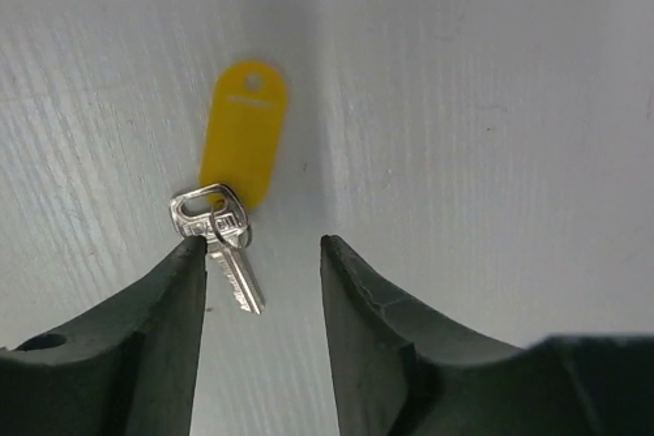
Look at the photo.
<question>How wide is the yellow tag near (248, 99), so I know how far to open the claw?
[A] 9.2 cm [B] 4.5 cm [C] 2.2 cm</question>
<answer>[C] 2.2 cm</answer>
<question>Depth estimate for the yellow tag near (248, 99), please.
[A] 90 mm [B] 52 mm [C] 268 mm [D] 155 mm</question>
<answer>[D] 155 mm</answer>
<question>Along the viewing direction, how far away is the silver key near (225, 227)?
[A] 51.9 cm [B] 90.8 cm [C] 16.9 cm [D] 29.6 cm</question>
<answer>[C] 16.9 cm</answer>
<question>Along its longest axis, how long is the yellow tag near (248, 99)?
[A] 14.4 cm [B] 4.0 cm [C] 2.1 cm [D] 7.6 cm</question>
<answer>[B] 4.0 cm</answer>
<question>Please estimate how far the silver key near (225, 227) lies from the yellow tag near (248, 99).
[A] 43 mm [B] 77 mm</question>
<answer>[A] 43 mm</answer>
